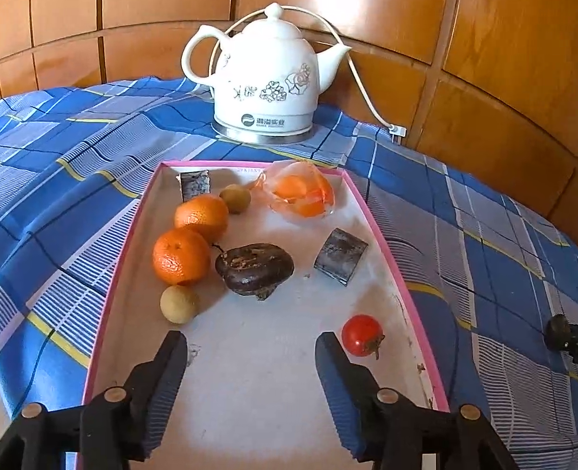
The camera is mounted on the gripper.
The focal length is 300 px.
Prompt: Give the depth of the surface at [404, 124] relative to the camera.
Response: Roughly 507 millimeters from the viewpoint.

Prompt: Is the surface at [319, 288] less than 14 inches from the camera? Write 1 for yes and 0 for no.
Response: 1

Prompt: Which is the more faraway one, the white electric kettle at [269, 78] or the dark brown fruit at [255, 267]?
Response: The white electric kettle is deeper.

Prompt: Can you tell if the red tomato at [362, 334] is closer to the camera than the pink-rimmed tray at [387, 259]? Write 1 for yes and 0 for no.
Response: 1

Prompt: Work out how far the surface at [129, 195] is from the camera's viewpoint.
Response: I'd estimate 266 millimeters.

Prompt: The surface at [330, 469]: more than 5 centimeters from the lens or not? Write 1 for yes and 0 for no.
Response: 1

